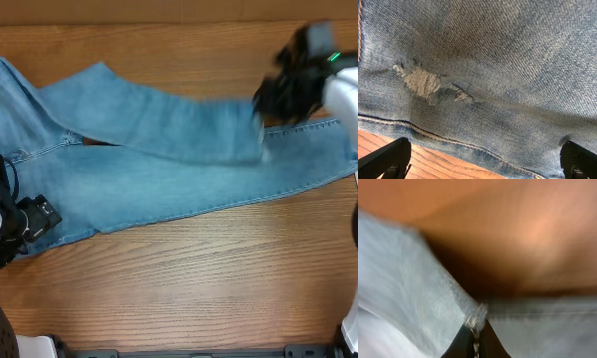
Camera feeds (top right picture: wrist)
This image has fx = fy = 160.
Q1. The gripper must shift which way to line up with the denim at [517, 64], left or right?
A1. Right

